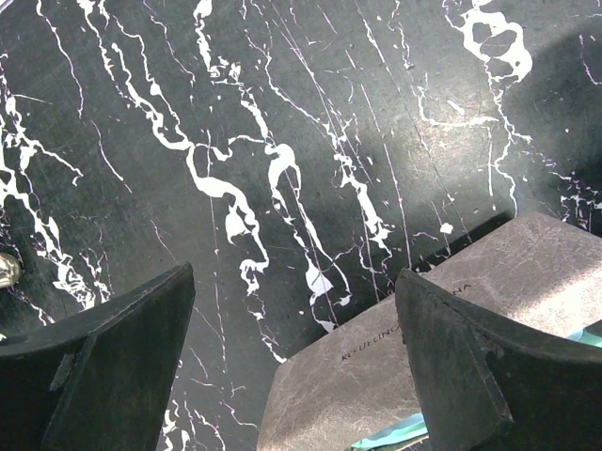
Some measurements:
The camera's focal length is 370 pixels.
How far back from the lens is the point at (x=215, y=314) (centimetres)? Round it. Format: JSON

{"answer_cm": 24}

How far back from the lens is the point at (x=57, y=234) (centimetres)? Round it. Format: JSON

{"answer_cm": 26}

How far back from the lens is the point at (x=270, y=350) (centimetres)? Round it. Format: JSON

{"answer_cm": 24}

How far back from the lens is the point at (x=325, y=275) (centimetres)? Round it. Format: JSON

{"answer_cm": 22}

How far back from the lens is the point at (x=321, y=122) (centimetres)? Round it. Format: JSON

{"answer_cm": 21}

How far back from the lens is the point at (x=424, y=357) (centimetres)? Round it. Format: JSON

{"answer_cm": 11}

